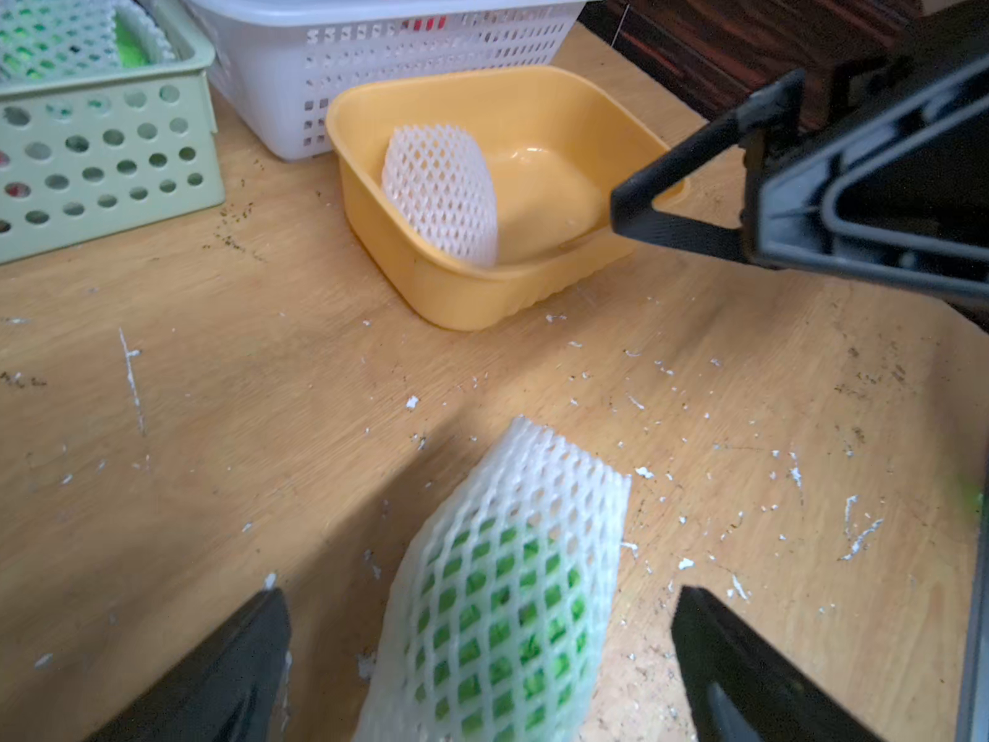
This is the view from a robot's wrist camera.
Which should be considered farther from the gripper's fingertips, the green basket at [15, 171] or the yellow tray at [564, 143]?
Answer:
the yellow tray
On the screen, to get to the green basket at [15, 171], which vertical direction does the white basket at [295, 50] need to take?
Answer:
down
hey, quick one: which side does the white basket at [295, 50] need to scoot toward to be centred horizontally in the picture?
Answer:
right
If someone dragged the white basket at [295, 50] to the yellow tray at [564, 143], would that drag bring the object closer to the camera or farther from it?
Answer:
farther
